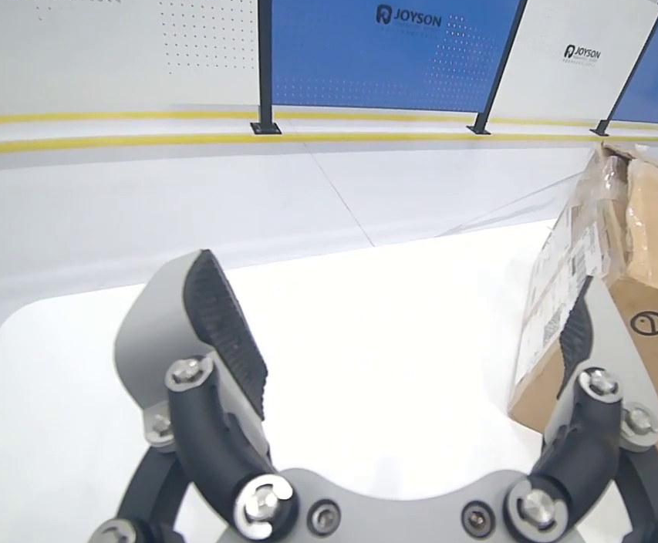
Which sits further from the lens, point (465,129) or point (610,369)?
Point (465,129).
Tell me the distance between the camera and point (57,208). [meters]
~1.42m.
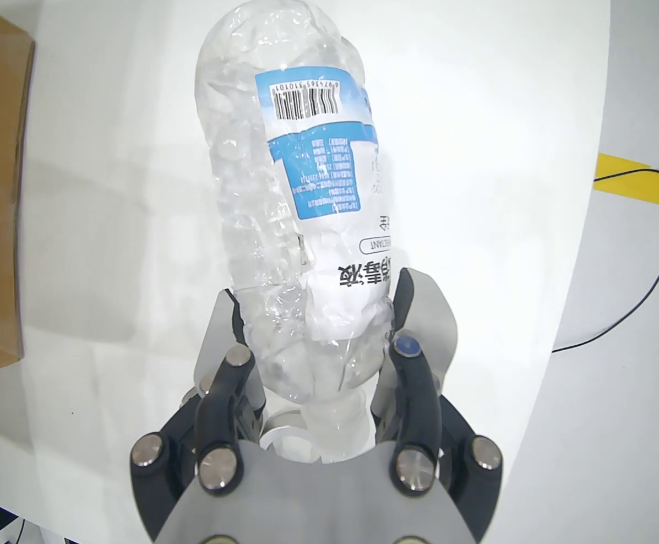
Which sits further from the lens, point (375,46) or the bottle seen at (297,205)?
Point (375,46).
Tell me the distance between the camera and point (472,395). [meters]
~0.16m.
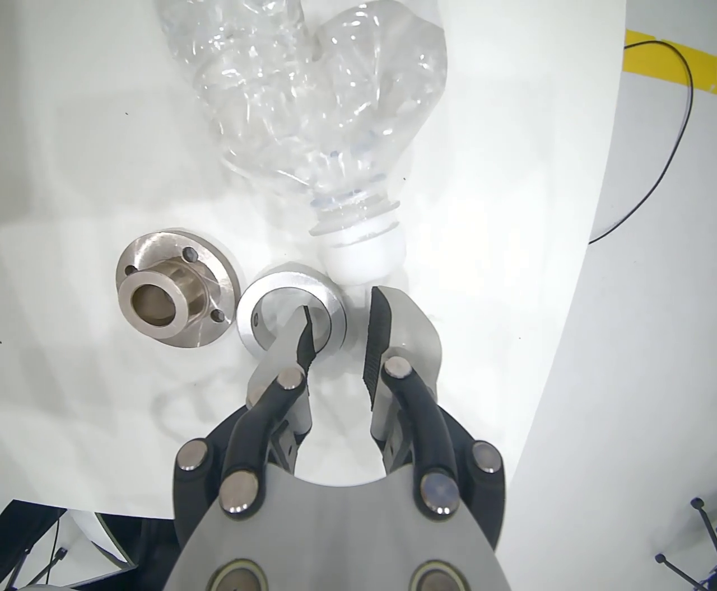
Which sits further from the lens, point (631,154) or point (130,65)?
Point (631,154).
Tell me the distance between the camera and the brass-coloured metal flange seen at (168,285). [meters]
~0.11m.
